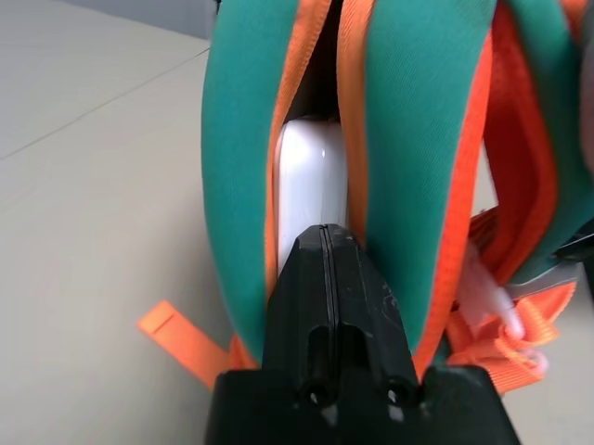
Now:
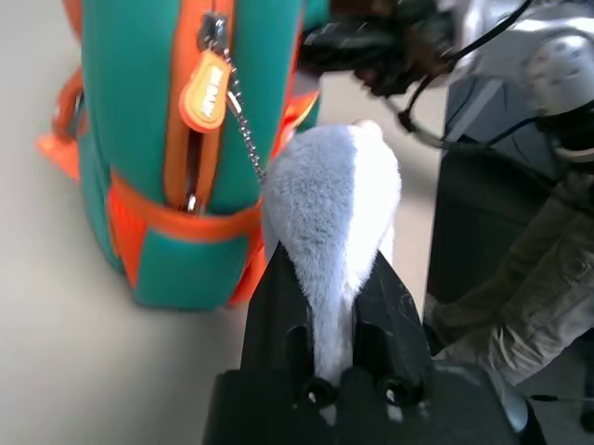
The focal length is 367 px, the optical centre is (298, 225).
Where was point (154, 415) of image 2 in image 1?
out of view
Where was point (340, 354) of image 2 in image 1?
moved
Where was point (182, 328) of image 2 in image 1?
out of view
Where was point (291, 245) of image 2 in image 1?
moved
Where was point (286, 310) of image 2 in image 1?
on the gripper
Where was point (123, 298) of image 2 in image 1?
out of view
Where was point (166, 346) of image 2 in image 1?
out of view
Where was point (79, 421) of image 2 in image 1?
out of view
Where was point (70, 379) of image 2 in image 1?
out of view
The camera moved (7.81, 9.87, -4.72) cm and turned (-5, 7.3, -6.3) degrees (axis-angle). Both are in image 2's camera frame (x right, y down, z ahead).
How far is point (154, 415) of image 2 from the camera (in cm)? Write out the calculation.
Same point in image 1: out of view, so can't triangulate
Estimated depth ≈ 19.1 cm
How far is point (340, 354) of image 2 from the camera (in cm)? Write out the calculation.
Same point in image 1: it moved, so can't triangulate
Estimated depth ≈ 8.2 cm
